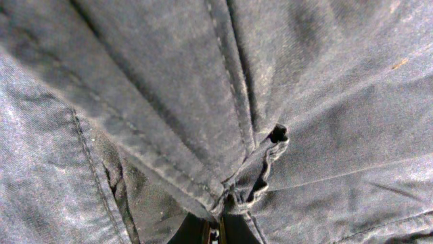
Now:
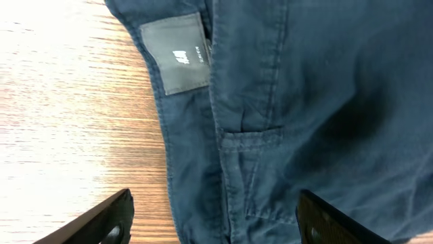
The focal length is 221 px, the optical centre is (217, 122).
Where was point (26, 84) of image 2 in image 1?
out of view
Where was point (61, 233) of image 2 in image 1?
on the gripper
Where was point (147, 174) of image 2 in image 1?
out of view
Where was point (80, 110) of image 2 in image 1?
out of view
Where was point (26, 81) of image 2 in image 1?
out of view
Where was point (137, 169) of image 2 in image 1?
out of view
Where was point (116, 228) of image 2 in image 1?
on the gripper
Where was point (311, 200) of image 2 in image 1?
on the gripper
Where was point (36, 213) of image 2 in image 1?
out of view
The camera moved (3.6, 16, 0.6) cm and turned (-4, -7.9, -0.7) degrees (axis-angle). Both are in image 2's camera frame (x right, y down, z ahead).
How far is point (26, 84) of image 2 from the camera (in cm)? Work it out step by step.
In image 1: out of view, so can't triangulate
Depth ≈ 11.9 cm
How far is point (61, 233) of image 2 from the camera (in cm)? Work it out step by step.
In image 1: it moves with the camera, so can't triangulate
Depth ≈ 5.9 cm
